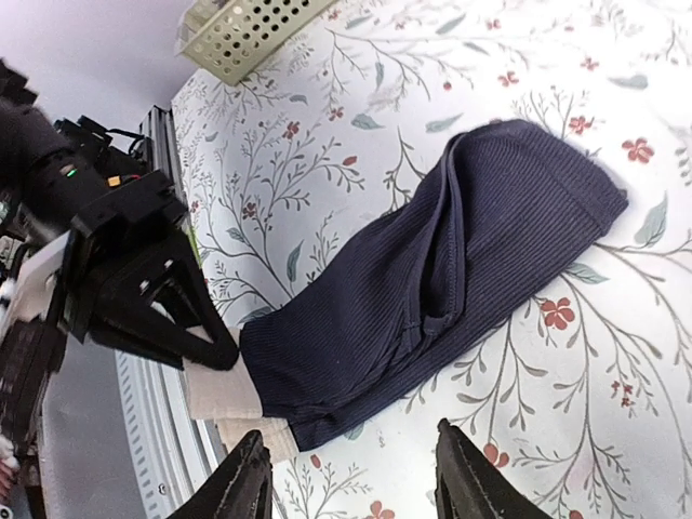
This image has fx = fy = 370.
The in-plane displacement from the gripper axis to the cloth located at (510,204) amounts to 0.075 metres to the right and 0.041 metres up.
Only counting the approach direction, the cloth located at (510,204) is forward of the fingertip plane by 0.091 metres.
